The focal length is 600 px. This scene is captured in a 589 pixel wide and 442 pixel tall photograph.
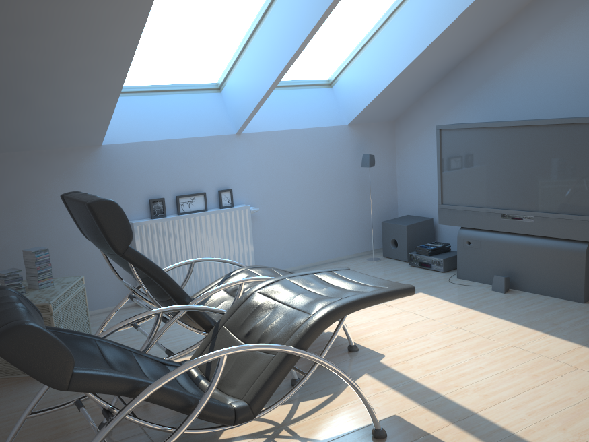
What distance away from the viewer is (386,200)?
705 cm

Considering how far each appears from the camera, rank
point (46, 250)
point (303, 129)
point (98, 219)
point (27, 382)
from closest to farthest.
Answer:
point (98, 219) → point (27, 382) → point (46, 250) → point (303, 129)

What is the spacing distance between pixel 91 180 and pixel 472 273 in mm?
3561

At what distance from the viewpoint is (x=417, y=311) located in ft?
15.9

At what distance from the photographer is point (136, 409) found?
11.3 ft

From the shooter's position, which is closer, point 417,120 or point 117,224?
point 117,224

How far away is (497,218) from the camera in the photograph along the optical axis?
534 centimetres

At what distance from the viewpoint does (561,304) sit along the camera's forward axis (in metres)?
4.80

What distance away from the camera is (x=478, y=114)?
5.97 m

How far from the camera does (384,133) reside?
6.93m

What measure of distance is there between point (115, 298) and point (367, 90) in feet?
10.8

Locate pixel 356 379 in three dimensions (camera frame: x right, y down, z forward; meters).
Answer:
(0.38, 0.97, 3.65)

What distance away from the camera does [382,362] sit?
12.7ft

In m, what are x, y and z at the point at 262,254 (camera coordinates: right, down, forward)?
(-0.34, 0.35, 6.21)

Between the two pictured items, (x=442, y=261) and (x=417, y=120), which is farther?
(x=417, y=120)

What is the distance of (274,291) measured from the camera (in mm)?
3228

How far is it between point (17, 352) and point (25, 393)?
6.45ft

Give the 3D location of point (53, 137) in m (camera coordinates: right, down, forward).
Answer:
(-1.97, -0.68, 4.84)

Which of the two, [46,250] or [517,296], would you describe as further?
[517,296]

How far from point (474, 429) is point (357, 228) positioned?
157 inches

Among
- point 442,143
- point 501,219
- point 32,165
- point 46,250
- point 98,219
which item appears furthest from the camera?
point 442,143

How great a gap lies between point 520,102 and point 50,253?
14.5ft

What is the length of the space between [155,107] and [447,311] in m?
3.22
